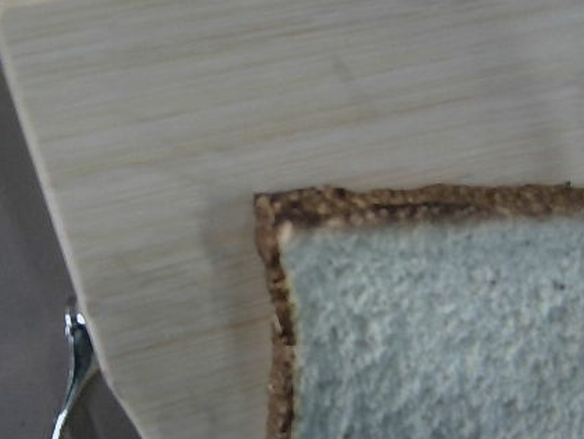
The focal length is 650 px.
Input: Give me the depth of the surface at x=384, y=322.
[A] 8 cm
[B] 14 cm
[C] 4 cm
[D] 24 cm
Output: [B]
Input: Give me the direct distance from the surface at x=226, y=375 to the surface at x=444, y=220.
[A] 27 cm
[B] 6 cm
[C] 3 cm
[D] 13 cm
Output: [B]
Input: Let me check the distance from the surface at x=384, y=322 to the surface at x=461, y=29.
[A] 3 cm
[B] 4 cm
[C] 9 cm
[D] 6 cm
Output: [D]
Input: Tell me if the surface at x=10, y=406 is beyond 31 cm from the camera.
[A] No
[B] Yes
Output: [A]
